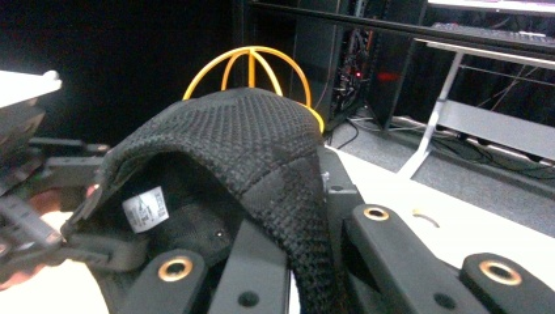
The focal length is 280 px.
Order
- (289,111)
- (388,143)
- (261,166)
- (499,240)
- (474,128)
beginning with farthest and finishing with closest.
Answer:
(388,143)
(474,128)
(499,240)
(289,111)
(261,166)

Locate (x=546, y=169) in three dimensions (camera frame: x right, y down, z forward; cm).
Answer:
(160.9, 6.9, 168.1)

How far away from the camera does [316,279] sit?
70 mm

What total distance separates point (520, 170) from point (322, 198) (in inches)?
84.36

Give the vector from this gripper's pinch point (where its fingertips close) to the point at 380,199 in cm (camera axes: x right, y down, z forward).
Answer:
(17.2, 6.4, 38.1)

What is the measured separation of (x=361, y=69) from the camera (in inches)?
80.01

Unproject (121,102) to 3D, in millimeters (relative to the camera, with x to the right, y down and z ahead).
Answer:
(-611, -217, 1113)

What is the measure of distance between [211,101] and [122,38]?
1.147 metres

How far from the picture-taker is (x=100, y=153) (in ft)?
0.738

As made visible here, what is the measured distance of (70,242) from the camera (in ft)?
0.503

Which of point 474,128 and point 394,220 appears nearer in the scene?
point 394,220

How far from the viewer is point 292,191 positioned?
0.247 feet

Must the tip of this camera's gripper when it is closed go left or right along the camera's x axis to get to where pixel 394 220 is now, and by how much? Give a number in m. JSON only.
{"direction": "right", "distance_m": 0.020}

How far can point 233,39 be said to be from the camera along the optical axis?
4.850 feet

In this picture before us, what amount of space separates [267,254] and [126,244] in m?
0.125

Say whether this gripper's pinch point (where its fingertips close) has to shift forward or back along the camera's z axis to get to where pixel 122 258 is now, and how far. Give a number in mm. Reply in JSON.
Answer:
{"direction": "forward", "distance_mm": 43}

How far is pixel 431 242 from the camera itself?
1.371ft

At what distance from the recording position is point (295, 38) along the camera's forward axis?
1469 mm

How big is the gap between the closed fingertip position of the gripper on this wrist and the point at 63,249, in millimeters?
137

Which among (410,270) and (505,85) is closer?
(410,270)

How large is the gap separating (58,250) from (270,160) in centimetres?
14.7

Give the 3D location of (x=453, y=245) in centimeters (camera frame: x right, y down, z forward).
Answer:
(26.1, 12.9, 41.5)

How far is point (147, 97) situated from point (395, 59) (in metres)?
1.341

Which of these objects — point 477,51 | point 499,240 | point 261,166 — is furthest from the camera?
point 477,51

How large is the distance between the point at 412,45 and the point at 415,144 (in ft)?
2.352

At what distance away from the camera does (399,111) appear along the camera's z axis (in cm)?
209.2

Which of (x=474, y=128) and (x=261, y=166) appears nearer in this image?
(x=261, y=166)
